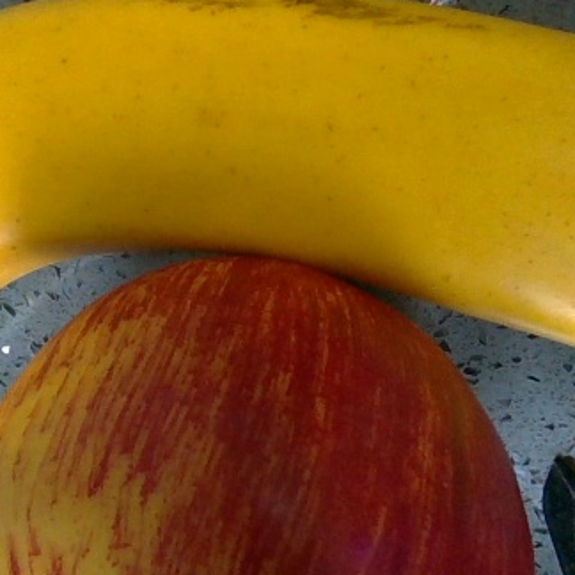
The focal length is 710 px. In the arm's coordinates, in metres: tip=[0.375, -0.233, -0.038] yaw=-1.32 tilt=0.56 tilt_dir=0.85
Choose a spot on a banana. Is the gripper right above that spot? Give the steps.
Banana: pixel (551, 183)
Going straight down, the gripper lands at: (247, 475)
Offset right in the picture: about 0.036 m
Offset up in the picture: about 0.040 m
Picture right, in the arm's axes = (cos(yaw), sin(yaw)) = (cos(-1.32), sin(-1.32)) = (0.248, -0.969)
Picture up, in the arm's axes = (-sin(yaw), cos(yaw)) = (0.969, 0.248)
Move = offset right * picture right + offset up * picture up = 0.036 * (0.248, -0.969) + 0.040 * (0.969, 0.248) = (0.048, -0.025) m
Target = tip + move = (0.375, -0.233) + (0.048, -0.025) = (0.423, -0.258) m
Length of the move = sqrt(0.048^2 + (-0.025)^2) = 0.054 m
Lined up (within 0.02 m)? 0.054 >= 0.02, so no
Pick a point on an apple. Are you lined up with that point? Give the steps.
Apple: pixel (240, 519)
Going straight down, the gripper lands at: (247, 475)
Offset right in the picture: about 0.008 m
Offset up in the picture: about 0.007 m (measured in the arm's xy plane; from this camera angle, the point appears below the landing spot)
Picture right, in the arm's axes = (cos(yaw), sin(yaw)) = (cos(-1.32), sin(-1.32)) = (0.248, -0.969)
Picture up, in the arm's axes = (-sin(yaw), cos(yaw)) = (0.969, 0.248)
Move = offset right * picture right + offset up * picture up = 0.008 * (0.248, -0.969) + 0.007 * (0.969, 0.248) = (0.009, -0.006) m
Target = tip + move = (0.375, -0.233) + (0.009, -0.006) = (0.384, -0.239) m
Length of the move = sqrt(0.009^2 + (-0.006)^2) = 0.011 m
Lined up (within 0.02 m)? 0.011 < 0.02, so yes
